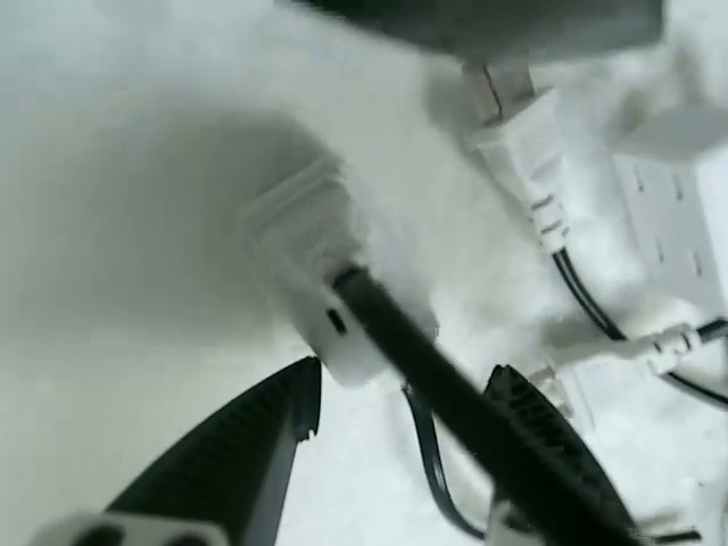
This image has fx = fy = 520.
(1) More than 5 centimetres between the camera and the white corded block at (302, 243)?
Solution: Yes.
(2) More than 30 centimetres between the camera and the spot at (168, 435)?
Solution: No.
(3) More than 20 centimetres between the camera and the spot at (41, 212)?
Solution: No.
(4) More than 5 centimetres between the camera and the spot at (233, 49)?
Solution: Yes.
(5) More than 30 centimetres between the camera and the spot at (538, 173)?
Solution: No.
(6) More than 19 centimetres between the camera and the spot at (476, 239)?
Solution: No.
